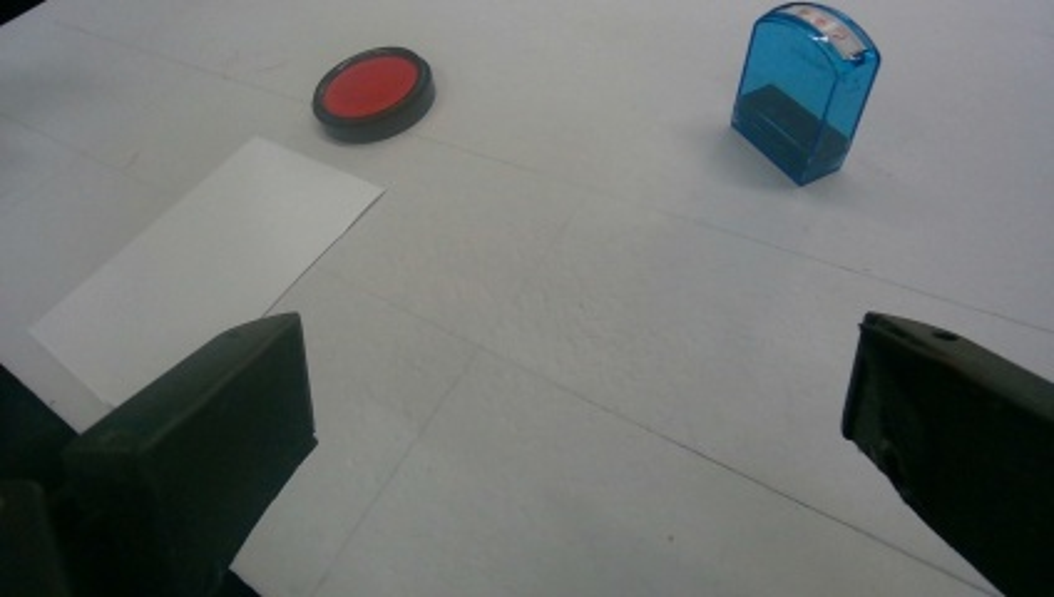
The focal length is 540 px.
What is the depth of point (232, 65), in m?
0.364
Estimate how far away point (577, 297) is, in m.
0.217
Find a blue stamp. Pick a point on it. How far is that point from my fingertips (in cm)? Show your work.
Where the fingertips would meet: pixel (568, 329), depth ≈ 11.2 cm
Blue stamp: pixel (804, 95), depth ≈ 20.8 cm
Ahead = object depth − fingertip depth = 20.8 − 11.2 = 9.6 cm
Right of the fingertips ≈ 9.9 cm
Down from the fingertips ≈ -8.5 cm
Total distance = √(ahead² + right² + down²) = √(9.6² + 9.9² + (-8.5)²) = 16.2 cm
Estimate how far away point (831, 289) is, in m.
0.201
